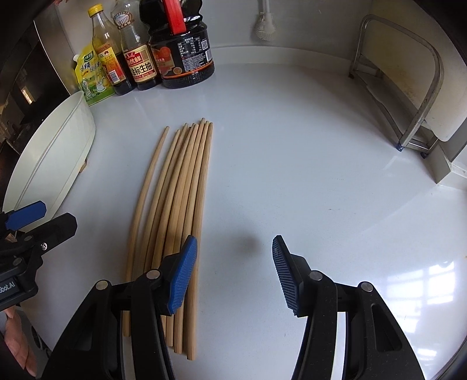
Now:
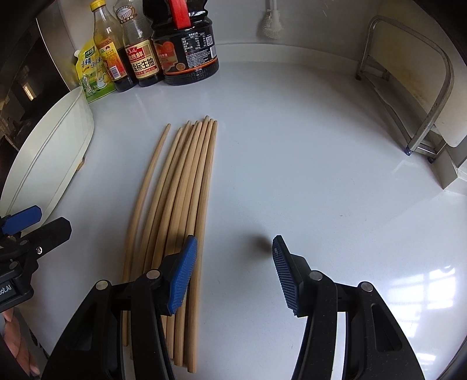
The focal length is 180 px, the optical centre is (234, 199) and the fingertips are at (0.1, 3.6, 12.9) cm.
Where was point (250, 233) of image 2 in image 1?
[247, 231]
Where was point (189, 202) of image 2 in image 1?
[186, 201]
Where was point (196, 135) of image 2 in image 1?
[193, 136]
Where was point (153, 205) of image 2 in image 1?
[153, 205]
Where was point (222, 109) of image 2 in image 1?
[218, 111]
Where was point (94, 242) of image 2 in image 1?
[96, 243]
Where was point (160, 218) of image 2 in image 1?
[160, 218]
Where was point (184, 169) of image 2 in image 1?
[182, 169]
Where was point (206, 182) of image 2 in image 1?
[202, 182]
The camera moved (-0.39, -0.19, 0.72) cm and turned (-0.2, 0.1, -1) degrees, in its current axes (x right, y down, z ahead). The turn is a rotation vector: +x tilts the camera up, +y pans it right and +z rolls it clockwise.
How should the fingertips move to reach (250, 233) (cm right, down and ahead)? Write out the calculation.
Same point in image 1: (247, 231)
Lens distortion: small
Without the rotation = (247, 231) rotated by (0.2, -0.1, 1) degrees = (246, 231)
Parallax in x = 246 - 250 = -4 px, too small to triangulate
Estimated depth ≈ 13.2 cm
Right of the camera = (x - centre x) * depth / focal length = (250 - 234) * 13.2 / 180 = 1.2 cm
Down from the camera = (y - centre y) * depth / focal length = (233 - 199) * 13.2 / 180 = 2.5 cm
From the fingertips = (right, down, depth) - fingertips = (1.2, 2.5, 13.2) - (0.1, 3.6, 12.9) = (1.1, -1.1, 0.3) cm
If I closed now, would that point be between the fingertips? maybe
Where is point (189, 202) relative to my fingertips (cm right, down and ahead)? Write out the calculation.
Same point in image 1: (186, 201)
Lens distortion: small
Without the rotation = (186, 201) rotated by (0.2, -0.1, 1) degrees = (186, 200)
Parallax in x = 186 - 189 = -3 px, too small to triangulate
Estimated depth ≈ 14.4 cm
Right of the camera = (x - centre x) * depth / focal length = (189 - 234) * 14.4 / 180 = -3.6 cm
Down from the camera = (y - centre y) * depth / focal length = (202 - 199) * 14.4 / 180 = 0.2 cm
From the fingertips = (right, down, depth) - fingertips = (-3.6, 0.2, 14.4) - (0.1, 3.6, 12.9) = (-3.7, -3.4, 1.5) cm
If I closed now, would that point be between the fingertips? no
